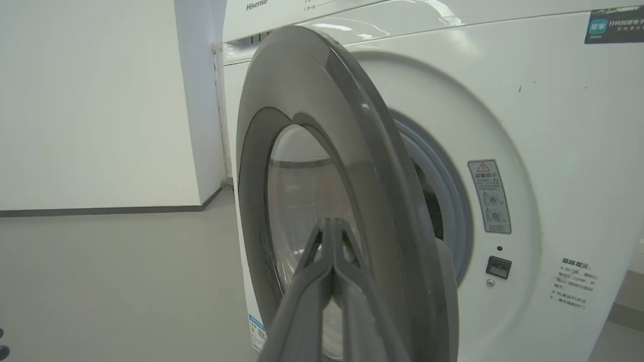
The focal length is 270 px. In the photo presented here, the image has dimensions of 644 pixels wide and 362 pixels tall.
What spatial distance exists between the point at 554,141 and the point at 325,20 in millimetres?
284

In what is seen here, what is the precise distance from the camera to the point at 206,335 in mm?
742

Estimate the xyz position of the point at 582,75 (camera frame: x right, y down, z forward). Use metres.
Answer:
(0.204, -0.083, 0.202)

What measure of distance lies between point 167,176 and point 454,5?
5.138ft

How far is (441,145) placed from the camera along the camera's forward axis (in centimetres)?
29.3

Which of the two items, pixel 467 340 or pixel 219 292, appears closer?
pixel 467 340

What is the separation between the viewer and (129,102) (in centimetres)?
134.1

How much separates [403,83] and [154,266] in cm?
114.1

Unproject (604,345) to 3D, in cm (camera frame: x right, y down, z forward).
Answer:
(76.6, 44.5, 68.2)

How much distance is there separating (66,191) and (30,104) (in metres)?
0.47

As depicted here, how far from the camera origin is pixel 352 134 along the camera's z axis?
126 mm

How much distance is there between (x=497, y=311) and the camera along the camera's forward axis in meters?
0.29

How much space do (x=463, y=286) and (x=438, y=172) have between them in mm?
137

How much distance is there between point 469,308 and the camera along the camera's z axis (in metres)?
0.31

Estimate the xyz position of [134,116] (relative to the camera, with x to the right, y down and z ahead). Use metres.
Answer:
(-0.950, -0.325, 1.365)

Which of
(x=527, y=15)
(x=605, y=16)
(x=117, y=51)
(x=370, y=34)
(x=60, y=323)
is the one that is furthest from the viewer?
(x=117, y=51)

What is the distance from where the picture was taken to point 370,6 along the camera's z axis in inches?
11.94

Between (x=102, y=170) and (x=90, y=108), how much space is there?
1.051ft

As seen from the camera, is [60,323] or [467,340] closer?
[467,340]

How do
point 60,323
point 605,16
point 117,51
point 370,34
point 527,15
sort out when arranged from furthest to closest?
point 117,51
point 60,323
point 370,34
point 527,15
point 605,16

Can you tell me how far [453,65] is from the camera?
26.0 cm

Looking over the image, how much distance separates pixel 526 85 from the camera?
0.742 feet

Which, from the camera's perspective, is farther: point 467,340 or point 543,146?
point 467,340
